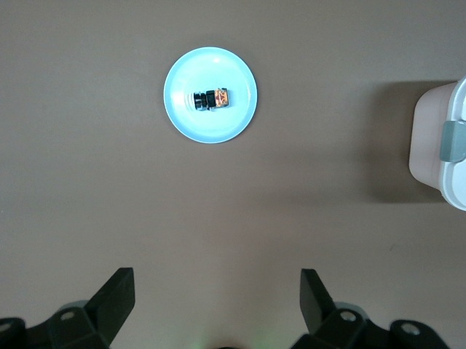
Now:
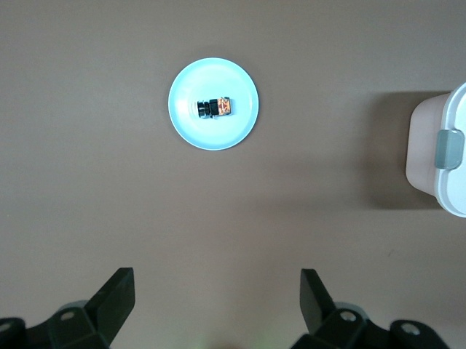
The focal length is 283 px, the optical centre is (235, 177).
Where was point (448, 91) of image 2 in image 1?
[455, 81]
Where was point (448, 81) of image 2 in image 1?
[454, 70]
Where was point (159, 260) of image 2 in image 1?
[157, 256]
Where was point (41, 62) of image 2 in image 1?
[31, 52]
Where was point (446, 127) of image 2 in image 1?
[452, 118]
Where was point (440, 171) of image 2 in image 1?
[446, 164]
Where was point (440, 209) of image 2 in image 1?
[445, 202]
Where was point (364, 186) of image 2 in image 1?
[366, 179]
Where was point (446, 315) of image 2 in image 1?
[448, 309]
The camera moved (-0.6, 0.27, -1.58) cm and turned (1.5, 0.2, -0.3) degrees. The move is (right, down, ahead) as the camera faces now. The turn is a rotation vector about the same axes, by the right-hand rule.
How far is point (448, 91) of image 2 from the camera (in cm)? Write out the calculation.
Same point in image 1: (455, 81)
Lens distortion: small
With the camera's turn undone = (455, 81) rotated by (-1.5, -0.2, 0.3) degrees = (452, 91)
Parallax in x = 452 - 448 = 4 px, too small to triangulate
Depth by eye ≈ 59.5 cm
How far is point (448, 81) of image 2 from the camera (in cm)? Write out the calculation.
Same point in image 1: (454, 70)
Lens distortion: small
With the camera's turn undone = (454, 70) rotated by (-1.5, -0.2, 0.3) degrees = (451, 80)
Parallax in x = 451 - 448 = 3 px, too small to triangulate
Depth by eye ≈ 59.1 cm
